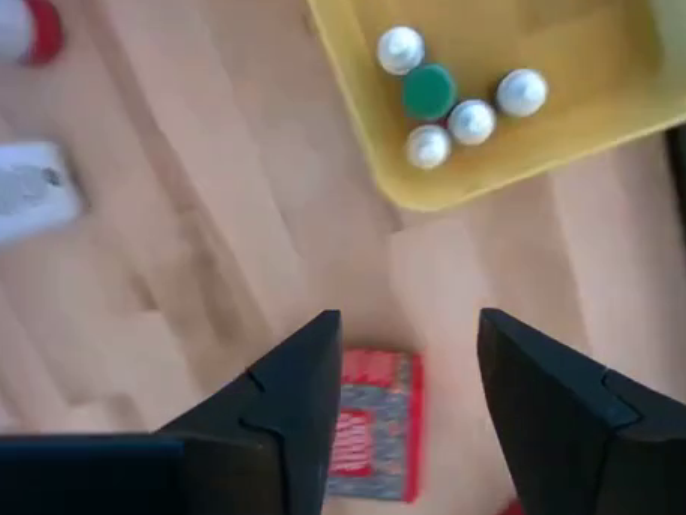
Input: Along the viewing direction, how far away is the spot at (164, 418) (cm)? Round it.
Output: That's 30cm.
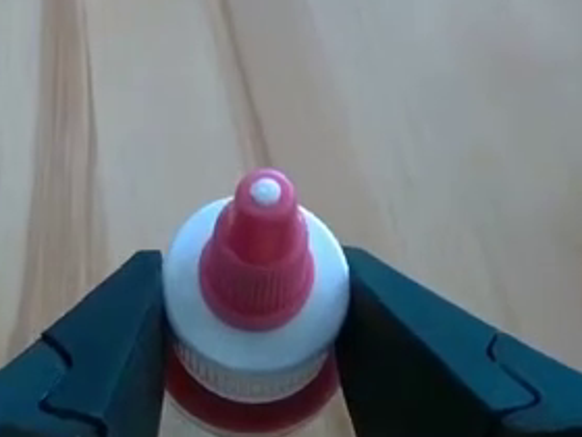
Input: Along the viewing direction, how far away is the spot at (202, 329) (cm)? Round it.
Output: That's 9cm.
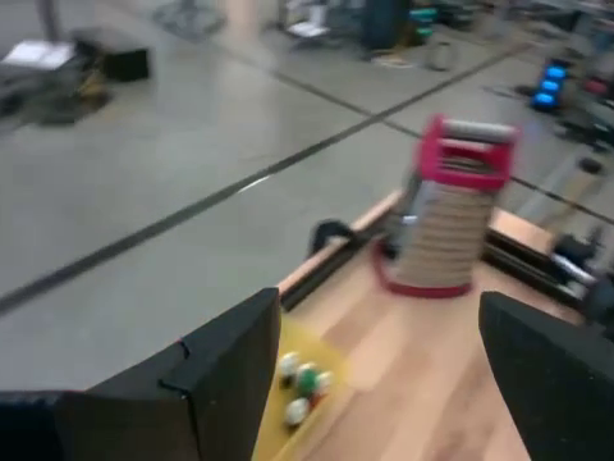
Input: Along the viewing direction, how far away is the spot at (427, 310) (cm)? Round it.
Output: That's 56cm.
